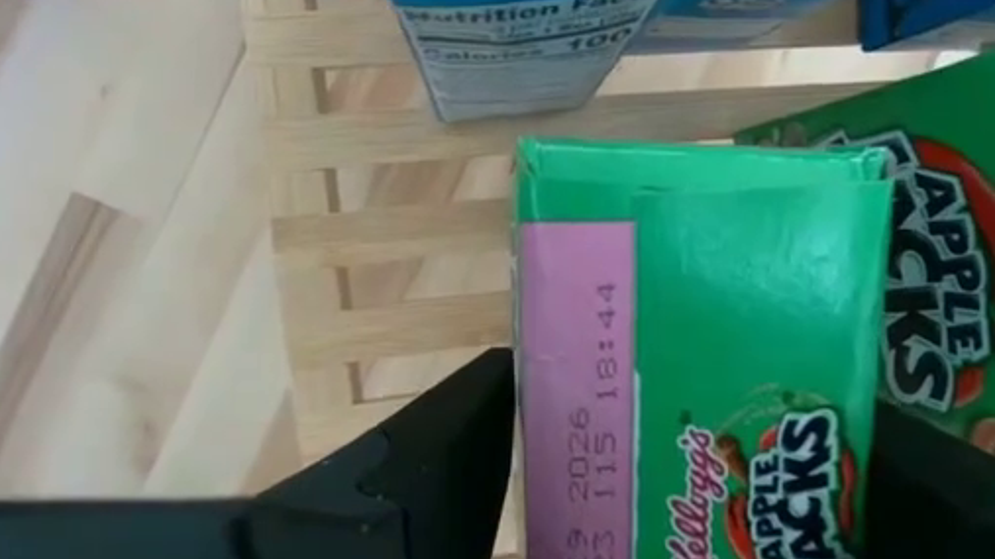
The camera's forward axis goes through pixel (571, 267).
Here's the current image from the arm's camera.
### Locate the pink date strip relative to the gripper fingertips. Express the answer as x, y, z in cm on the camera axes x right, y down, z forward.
(-1.0, -1.8, -3.9)

